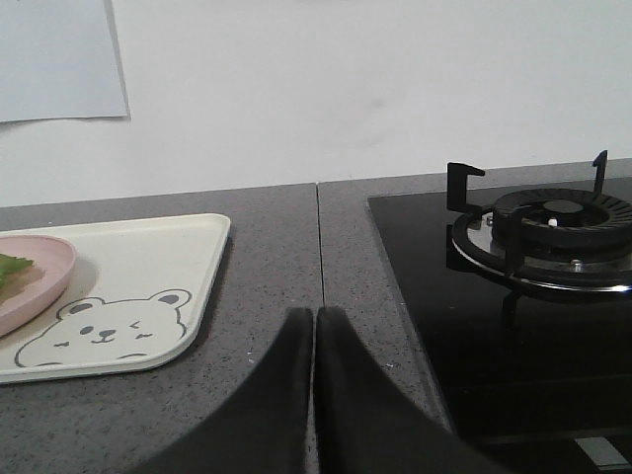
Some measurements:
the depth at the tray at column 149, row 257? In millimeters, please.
Around 489 mm
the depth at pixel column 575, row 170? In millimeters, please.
Around 681 mm
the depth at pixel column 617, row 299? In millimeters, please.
Around 354 mm
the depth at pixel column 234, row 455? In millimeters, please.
Around 61 mm
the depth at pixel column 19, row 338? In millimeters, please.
Around 364 mm
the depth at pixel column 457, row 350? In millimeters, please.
Around 309 mm
